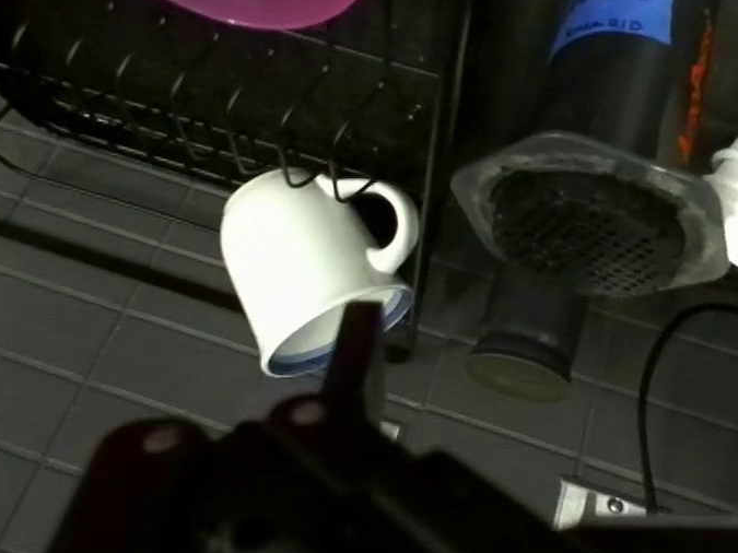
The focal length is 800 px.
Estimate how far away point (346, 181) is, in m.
0.45
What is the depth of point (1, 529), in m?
0.44
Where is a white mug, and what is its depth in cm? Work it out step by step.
Pixel: (309, 262)
Opposite edges: (236, 292), (418, 227)
Size in the image = √((418 − 236)² + (292 − 227)²) = 193 px
Actual size ≈ 10.4 cm
Distance from the camera = focal length × actual size / size in the image = 800 × 10.4 / 193 = 43.1 cm
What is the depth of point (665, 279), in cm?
29.5
